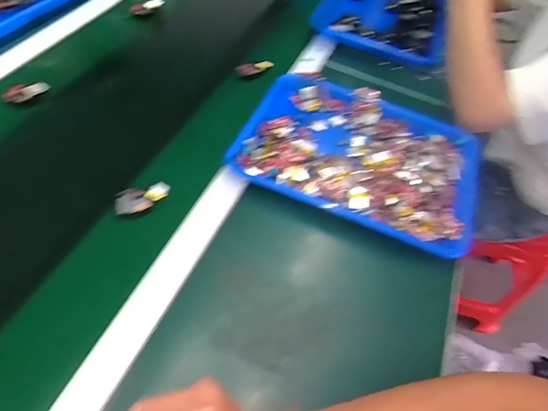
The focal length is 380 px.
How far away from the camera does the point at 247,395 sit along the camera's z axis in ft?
1.238

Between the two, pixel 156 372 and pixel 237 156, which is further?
pixel 237 156

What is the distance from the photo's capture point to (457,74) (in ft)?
2.119

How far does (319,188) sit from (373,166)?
9.3 centimetres

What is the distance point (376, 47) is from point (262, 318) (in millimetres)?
552

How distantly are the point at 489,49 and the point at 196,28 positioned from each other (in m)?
1.779

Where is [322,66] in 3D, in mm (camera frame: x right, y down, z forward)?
(90, -259, 715)

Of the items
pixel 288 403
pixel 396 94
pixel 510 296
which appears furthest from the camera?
pixel 510 296

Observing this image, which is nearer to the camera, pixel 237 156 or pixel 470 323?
pixel 237 156

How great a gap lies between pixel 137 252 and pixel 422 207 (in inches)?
15.25

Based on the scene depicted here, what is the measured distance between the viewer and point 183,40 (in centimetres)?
210.8

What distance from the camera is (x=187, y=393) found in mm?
303

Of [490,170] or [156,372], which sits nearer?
[156,372]

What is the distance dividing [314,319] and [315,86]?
1.288 feet

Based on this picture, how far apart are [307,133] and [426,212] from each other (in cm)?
20.6

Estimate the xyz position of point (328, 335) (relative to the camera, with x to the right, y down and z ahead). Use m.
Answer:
(0.059, 0.140, 0.415)

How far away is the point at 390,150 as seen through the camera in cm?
58.2

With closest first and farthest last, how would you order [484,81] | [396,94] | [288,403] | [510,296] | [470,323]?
1. [288,403]
2. [484,81]
3. [396,94]
4. [510,296]
5. [470,323]

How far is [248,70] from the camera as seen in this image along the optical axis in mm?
683

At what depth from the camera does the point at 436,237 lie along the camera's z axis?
0.495 metres

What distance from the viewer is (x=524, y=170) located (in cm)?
75.8

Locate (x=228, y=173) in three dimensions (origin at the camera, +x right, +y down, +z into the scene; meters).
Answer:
(-0.060, -0.042, 0.504)

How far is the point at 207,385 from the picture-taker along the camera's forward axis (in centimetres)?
31.1
